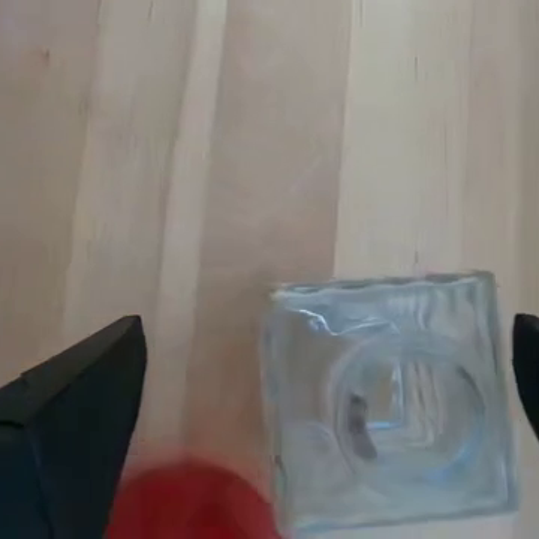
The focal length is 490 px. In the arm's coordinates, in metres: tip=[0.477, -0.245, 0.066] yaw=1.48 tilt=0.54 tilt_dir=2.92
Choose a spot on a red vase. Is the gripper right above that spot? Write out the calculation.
Red vase: at (184, 502)
Spot straight below the gripper: (294, 350)
Error right in the image ≈ -0.037 m
Error up in the image ≈ -0.050 m
Image right, in the arm's axes = (cos(yaw), sin(yaw)) = (cos(1.48), sin(1.48)) = (0.091, 0.996)
Image up, in the arm's axes = (-sin(yaw), cos(yaw)) = (-0.996, 0.091)
Move = error right × image right + error up × image up = -0.037 × (0.091, 0.996) + (-0.050) × (-0.996, 0.091) = (0.046, -0.041) m
Target = tip + move = (0.477, -0.245) + (0.046, -0.041) = (0.523, -0.286) m
Length of the move = √(0.046² + (-0.041)²) = 0.062 m
Lined up (within 0.02 m)? 0.062 ≥ 0.02, so no
